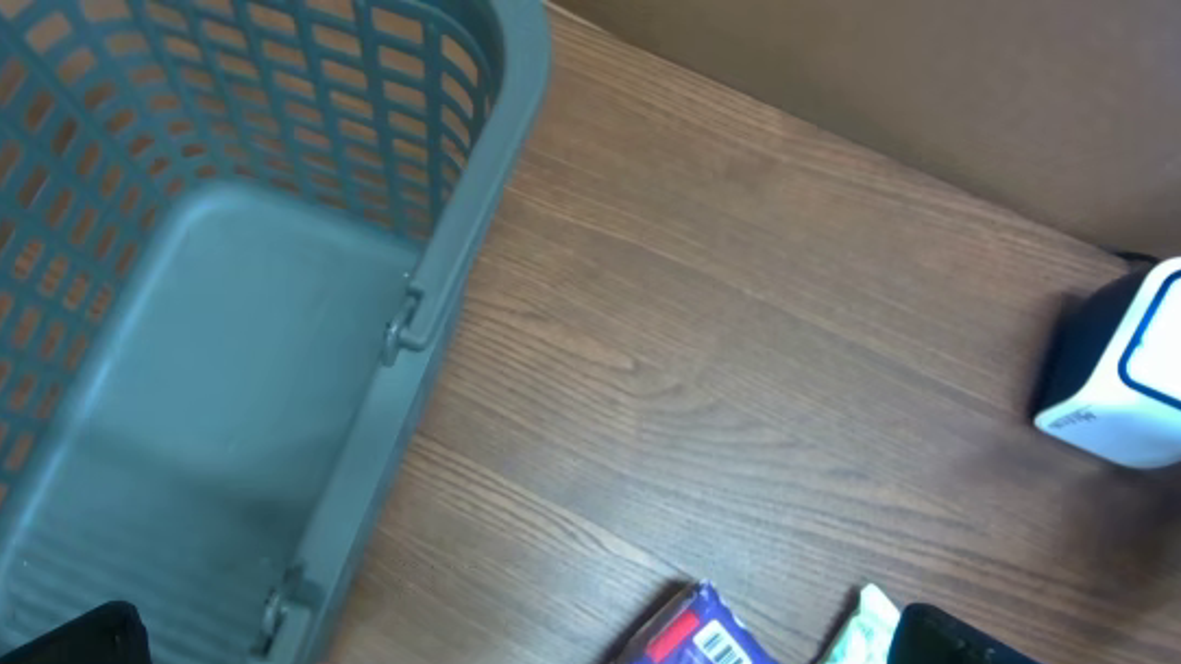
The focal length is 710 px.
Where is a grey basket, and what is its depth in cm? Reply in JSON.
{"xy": [151, 203], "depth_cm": 50.3}
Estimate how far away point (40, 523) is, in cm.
48.1
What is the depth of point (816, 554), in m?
0.500
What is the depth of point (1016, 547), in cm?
50.2
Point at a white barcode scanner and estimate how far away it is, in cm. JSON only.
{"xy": [1121, 382], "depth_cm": 46.4}
